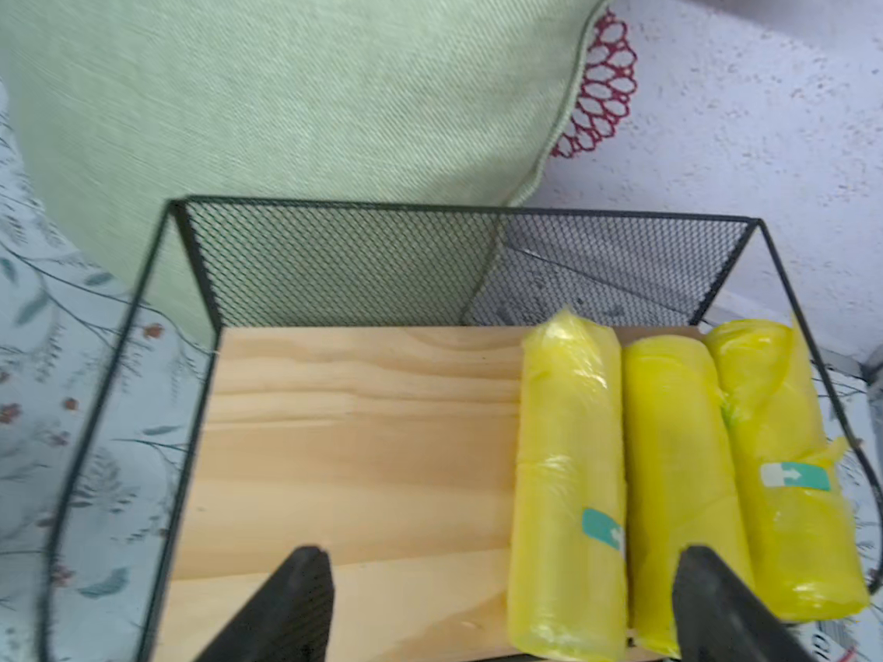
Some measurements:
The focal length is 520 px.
<question>By how much, and which way, is the yellow roll at 566,577 off to the side of the gripper, in mm? Roughly is fine. Tell me briefly.</question>
<answer>About 24mm to the right, I think.</answer>
<question>By how much, and which way, is the teal sticker at 779,474 off to the side of the gripper, in mm? Roughly is fine. Tell me briefly.</question>
<answer>About 125mm to the right, I think.</answer>
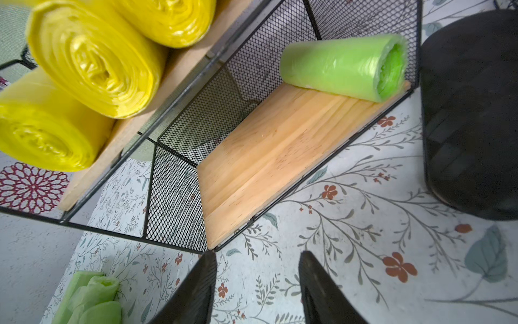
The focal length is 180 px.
<question>By how much, and which way, is the green roll at 357,66 off to the side of the gripper, in mm? Roughly is fine. Tell me briefly.</question>
<answer>About 90mm to the right, I think.</answer>
<question>By how much, and which way, is the yellow roll at 90,51 off to the side of the gripper, in mm? Roughly is fine. Tell me briefly.</question>
<answer>About 78mm to the left, I think.</answer>
